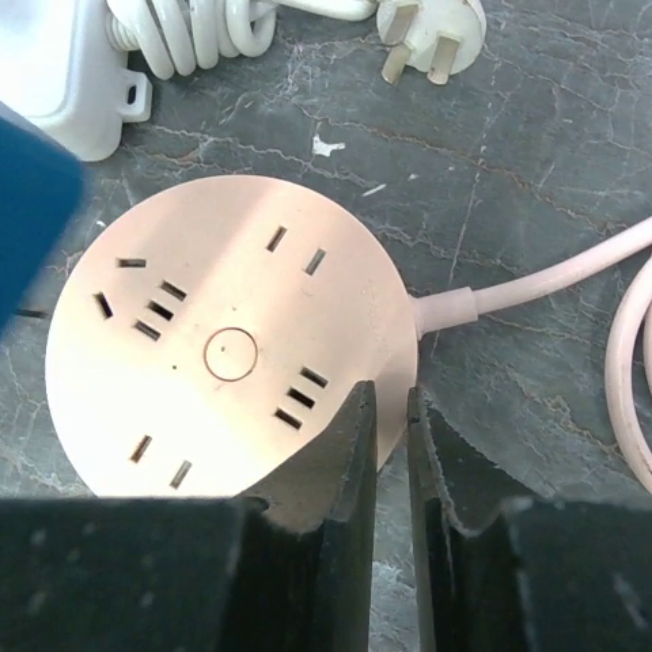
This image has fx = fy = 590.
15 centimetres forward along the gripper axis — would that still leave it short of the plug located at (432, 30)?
no
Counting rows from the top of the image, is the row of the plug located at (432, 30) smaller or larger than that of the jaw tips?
smaller
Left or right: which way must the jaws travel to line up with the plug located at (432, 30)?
right
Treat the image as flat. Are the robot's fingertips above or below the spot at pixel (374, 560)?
above
